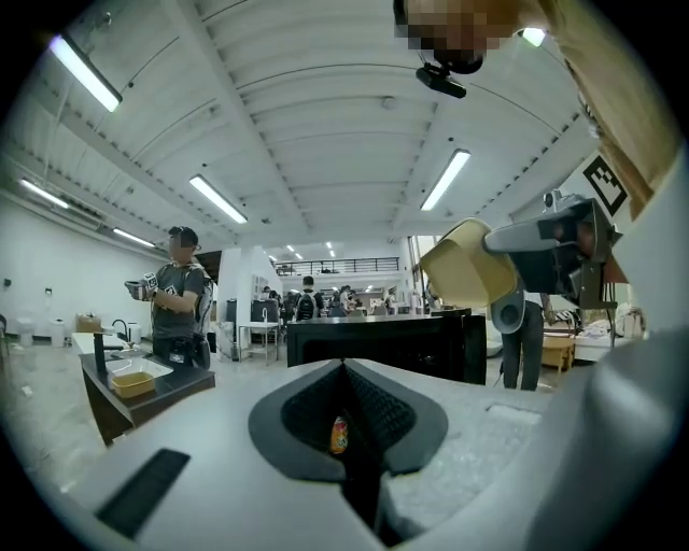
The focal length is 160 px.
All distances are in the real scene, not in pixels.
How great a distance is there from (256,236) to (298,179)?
2.10m

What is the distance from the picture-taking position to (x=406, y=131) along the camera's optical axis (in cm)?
142.2

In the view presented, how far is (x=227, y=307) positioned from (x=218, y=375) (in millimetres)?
1924

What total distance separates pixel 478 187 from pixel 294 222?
3539mm

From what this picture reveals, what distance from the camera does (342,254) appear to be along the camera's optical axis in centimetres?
503.6

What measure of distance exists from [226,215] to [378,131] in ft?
10.23

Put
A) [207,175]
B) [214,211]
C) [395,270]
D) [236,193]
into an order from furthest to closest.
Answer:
[395,270], [214,211], [236,193], [207,175]

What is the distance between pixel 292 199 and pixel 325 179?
2.296ft

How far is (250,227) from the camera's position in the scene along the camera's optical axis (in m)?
3.37

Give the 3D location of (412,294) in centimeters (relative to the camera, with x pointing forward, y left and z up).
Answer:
(484.6, -214.5, -55.0)

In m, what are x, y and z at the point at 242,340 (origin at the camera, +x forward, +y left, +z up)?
(3.092, 2.204, -1.395)

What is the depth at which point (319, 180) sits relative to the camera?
2.22m

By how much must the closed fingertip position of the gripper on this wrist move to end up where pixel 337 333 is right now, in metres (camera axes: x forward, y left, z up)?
(0.207, 0.021, -0.060)

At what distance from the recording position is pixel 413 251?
502.1 cm

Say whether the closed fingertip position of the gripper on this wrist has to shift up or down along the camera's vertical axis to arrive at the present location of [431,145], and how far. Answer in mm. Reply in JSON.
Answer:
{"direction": "up", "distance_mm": 1611}

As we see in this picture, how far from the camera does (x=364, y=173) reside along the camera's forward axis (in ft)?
6.96

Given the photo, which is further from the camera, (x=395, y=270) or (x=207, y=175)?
(x=395, y=270)

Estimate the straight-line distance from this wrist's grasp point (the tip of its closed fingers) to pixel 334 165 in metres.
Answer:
2.42

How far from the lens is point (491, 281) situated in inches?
6.06

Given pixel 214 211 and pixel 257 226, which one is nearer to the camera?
pixel 214 211

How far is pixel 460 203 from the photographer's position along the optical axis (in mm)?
2698

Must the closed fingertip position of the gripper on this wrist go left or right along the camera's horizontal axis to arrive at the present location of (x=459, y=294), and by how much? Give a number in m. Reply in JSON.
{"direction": "right", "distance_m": 0.173}

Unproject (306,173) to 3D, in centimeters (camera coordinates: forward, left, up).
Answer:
(206.6, 53.6, 146.9)

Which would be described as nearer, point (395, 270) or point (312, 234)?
point (312, 234)

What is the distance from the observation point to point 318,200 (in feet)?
8.91

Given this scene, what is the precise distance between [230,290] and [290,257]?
6.565 feet

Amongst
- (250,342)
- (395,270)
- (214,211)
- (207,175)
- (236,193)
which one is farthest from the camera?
(395,270)
